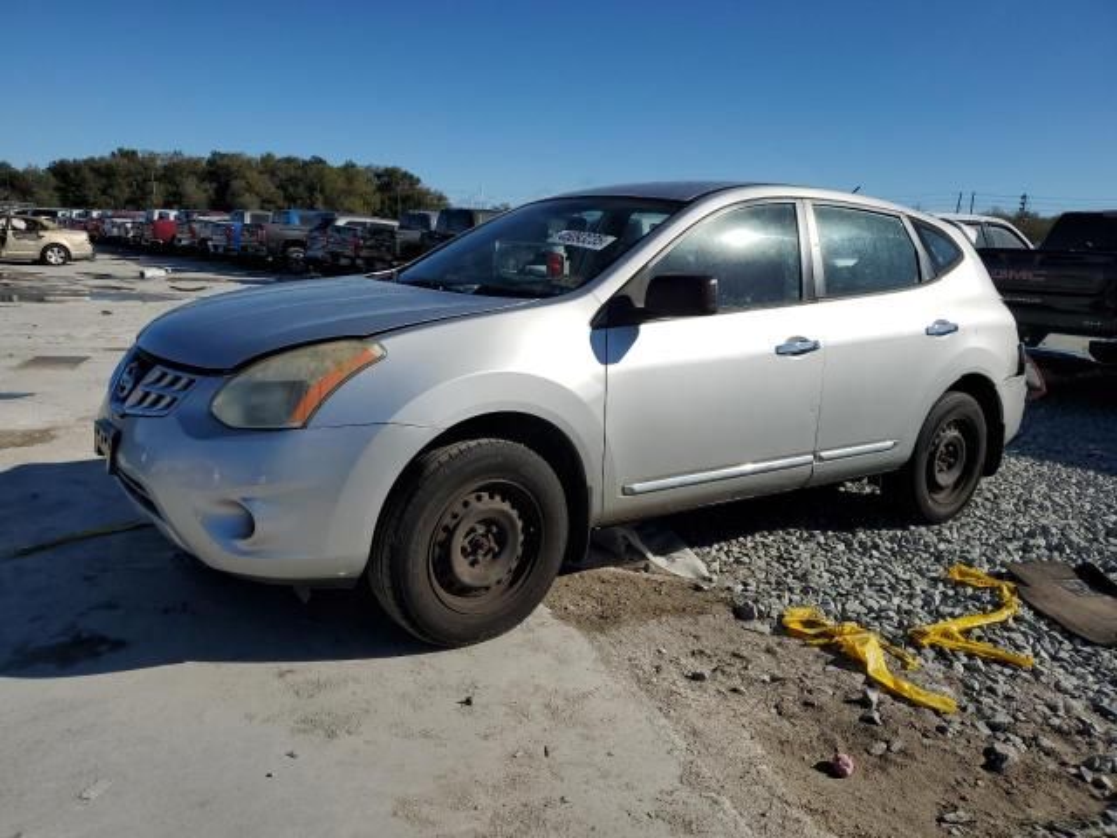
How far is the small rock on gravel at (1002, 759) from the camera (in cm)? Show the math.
Opposite edges: (983, 757), (1018, 757)
True size ≈ 10.9 cm
Apparent size = 1018 - 983 = 35 px
Focal length ≈ 940 px
Depth = focal length · true size / apparent size = 940 · 10.9 / 35 = 292.7 cm
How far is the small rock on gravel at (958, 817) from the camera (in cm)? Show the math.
Opposite edges: (939, 816), (972, 816)
True size ≈ 9.4 cm
Apparent size = 972 - 939 = 33 px
Depth = focal length · true size / apparent size = 940 · 9.4 / 33 = 267.8 cm
